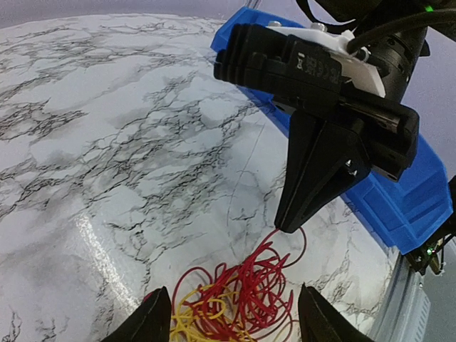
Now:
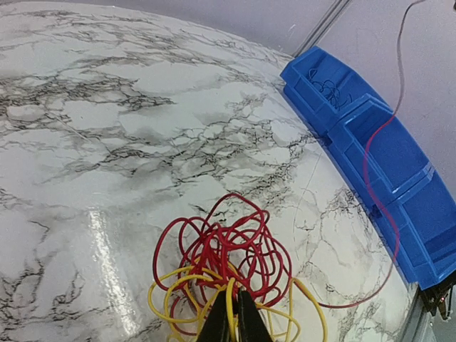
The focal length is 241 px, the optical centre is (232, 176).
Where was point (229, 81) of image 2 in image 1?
[151, 69]
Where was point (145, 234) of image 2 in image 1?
[63, 264]
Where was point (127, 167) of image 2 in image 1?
[40, 200]
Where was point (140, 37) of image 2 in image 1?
[55, 49]
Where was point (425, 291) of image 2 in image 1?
[408, 253]
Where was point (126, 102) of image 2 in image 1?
[37, 129]
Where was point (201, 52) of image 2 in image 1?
[121, 45]
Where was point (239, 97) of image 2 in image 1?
[161, 84]
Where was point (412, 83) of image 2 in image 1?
hidden
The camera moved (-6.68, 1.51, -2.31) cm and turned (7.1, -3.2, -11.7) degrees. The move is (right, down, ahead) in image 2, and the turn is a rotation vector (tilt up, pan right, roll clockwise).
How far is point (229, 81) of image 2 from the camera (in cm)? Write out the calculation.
In image 1: (151, 69)
Lens distortion: too large to triangulate
Estimated depth ≈ 36.7 cm
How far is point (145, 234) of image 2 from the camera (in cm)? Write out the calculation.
In image 1: (63, 264)
Lens distortion: too large to triangulate
Estimated depth ≈ 16.1 cm
